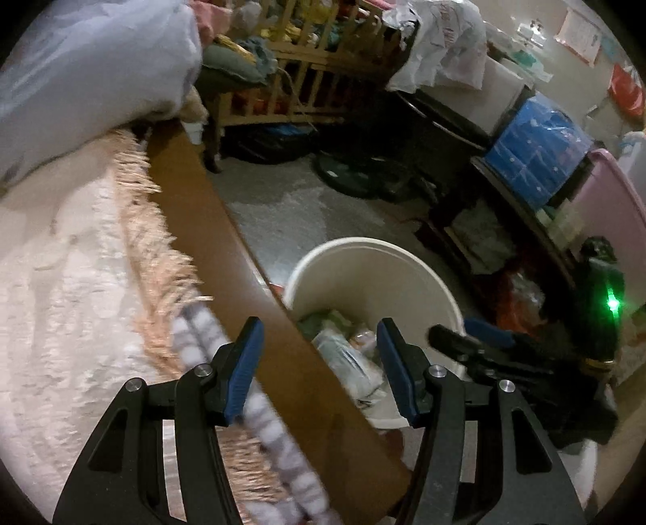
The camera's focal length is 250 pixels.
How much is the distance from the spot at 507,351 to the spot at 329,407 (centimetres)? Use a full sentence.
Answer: The spot at 507,351 and the spot at 329,407 sit about 17.0 cm from each other.
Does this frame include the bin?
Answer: yep
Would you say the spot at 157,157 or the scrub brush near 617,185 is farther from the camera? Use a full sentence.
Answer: I can't find the scrub brush in this picture.
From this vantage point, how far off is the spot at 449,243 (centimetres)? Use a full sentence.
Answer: Seen from the camera, the spot at 449,243 lies at a depth of 89.3 cm.
